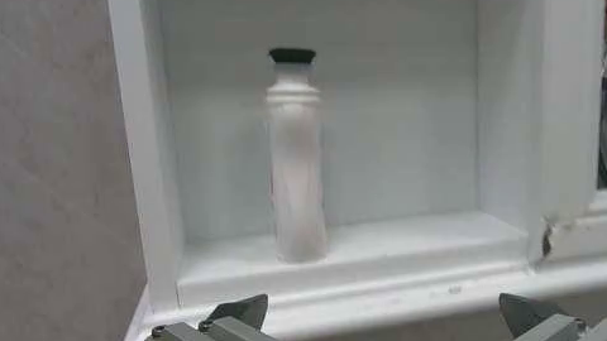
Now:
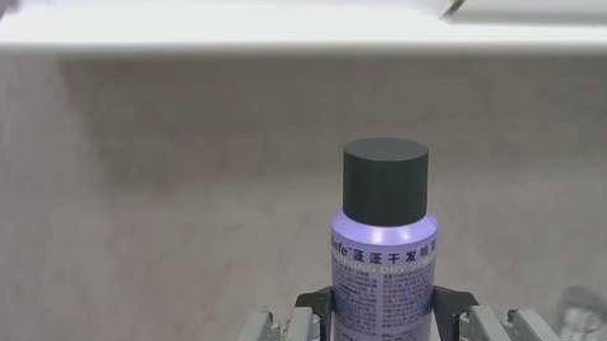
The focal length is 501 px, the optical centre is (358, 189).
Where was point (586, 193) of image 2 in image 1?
out of view
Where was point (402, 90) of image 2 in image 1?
hidden
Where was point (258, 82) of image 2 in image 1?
hidden
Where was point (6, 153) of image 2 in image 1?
out of view
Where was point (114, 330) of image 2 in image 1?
out of view
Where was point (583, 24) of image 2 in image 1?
out of view
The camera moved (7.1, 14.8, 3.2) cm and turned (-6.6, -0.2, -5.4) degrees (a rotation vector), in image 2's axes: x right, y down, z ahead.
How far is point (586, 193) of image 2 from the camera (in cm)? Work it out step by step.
Match in image 1: out of view, so can't triangulate
Estimated depth ≈ 55.0 cm
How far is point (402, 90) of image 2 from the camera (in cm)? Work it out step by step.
Match in image 1: hidden, so can't triangulate
Estimated depth ≈ 46.8 cm
